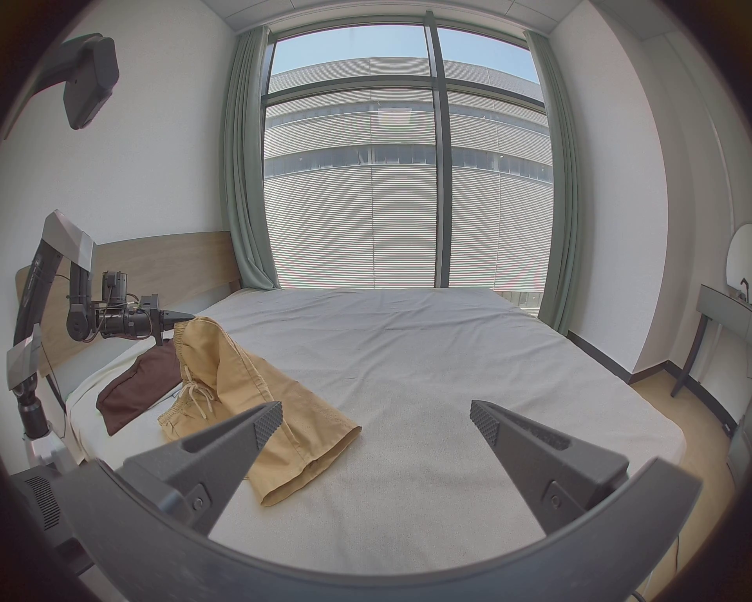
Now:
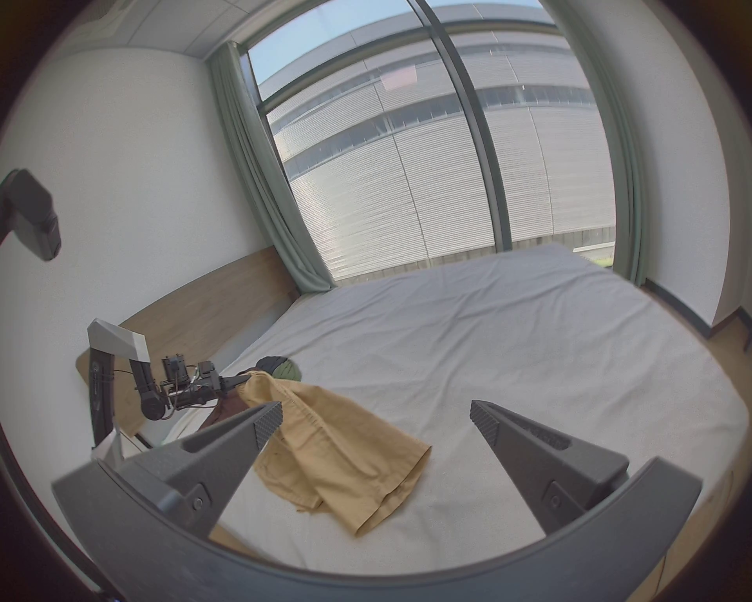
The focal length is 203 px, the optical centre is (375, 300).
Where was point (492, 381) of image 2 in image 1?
[407, 377]
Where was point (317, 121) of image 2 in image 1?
[309, 131]
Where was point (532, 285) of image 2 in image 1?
[457, 315]
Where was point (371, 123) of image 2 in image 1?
[356, 150]
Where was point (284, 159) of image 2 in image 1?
[267, 156]
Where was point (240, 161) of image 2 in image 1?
[227, 141]
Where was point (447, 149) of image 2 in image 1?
[412, 190]
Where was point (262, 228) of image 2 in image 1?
[224, 211]
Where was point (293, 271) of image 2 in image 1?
[241, 261]
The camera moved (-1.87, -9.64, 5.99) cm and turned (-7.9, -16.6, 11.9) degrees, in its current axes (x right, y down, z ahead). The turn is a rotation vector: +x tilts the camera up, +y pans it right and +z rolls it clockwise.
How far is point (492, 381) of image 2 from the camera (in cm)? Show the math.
Match in image 1: (407, 377)
Lens distortion: too large to triangulate
Depth by eye ≈ 42.8 cm
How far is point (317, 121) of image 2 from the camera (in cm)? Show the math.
Match in image 1: (309, 131)
Lens distortion: too large to triangulate
Depth by eye ≈ 112.8 cm
